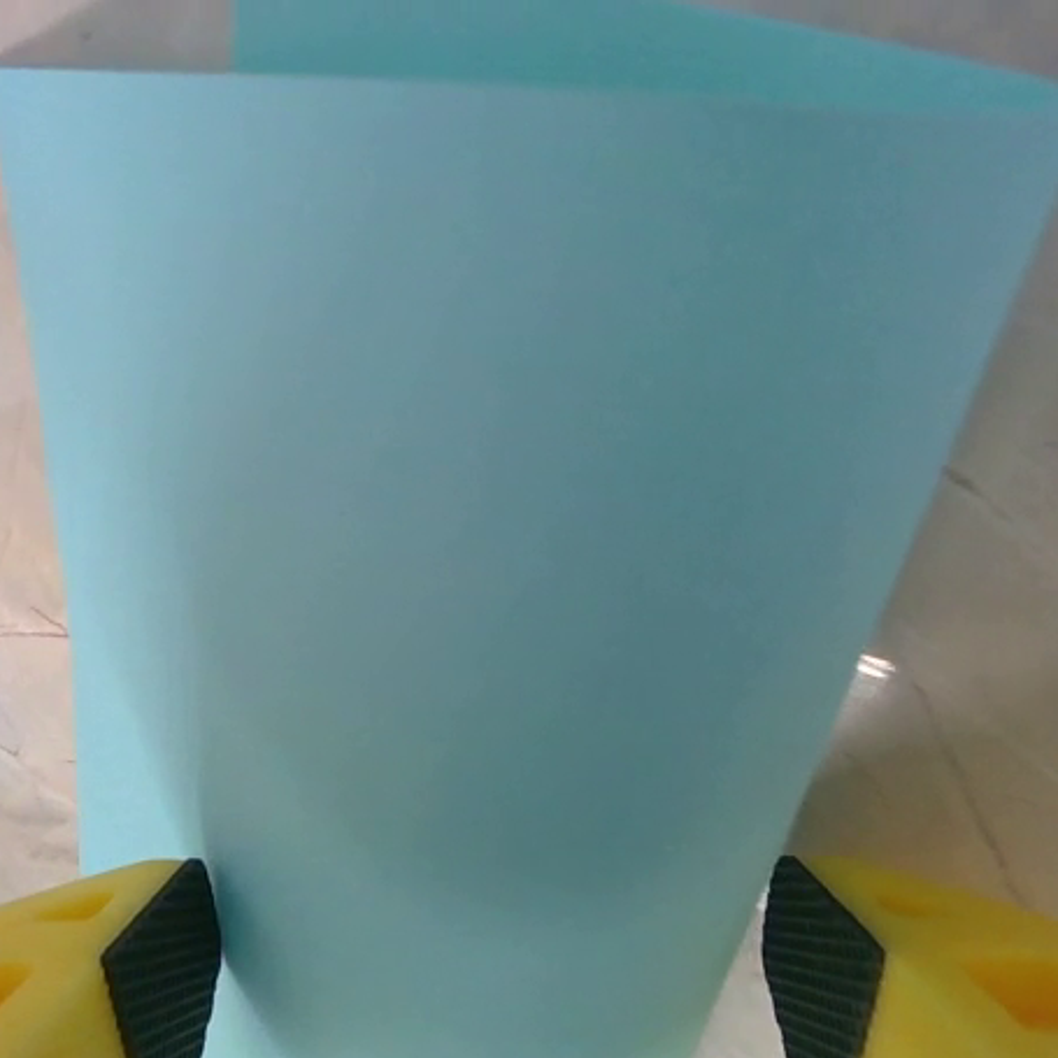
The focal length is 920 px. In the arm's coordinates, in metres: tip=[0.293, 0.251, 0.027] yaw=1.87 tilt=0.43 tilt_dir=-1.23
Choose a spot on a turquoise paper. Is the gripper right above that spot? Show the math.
Turquoise paper: pixel (510, 354)
Where the gripper would land: (499, 887)
Gap right in the picture ~ -0.001 m
Gap up in the picture ~ 0.055 m
Picture right, in the arm's axes = (cos(yaw), sin(yaw)) = (cos(1.87), sin(1.87)) = (-0.295, 0.956)
Picture up, in the arm's axes = (-sin(yaw), cos(yaw)) = (-0.956, -0.295)
Move = gap right * picture right + gap up * picture up = -0.001 * (-0.295, 0.956) + 0.055 * (-0.956, -0.295) = (-0.052, -0.017) m
New position = tip + move = (0.293, 0.251) + (-0.052, -0.017) = (0.241, 0.234) m
Distance to move = sqrt((-0.052)**2 + (-0.017)**2) = 0.055 m
Lined up (within 0.02 m)? 0.055 >= 0.02, so no
